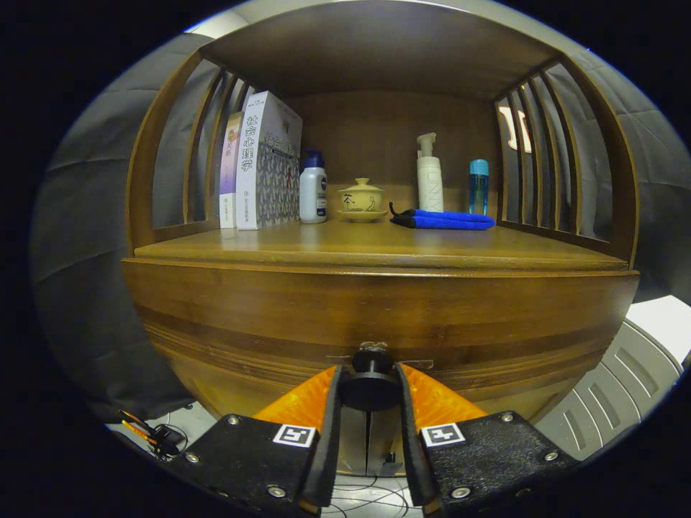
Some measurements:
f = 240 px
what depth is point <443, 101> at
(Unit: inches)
15.1 inches or so.

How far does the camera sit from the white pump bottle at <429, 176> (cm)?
36.8 centimetres or so.

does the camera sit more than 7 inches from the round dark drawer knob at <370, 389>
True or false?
false

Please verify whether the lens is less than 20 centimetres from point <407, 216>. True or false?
false

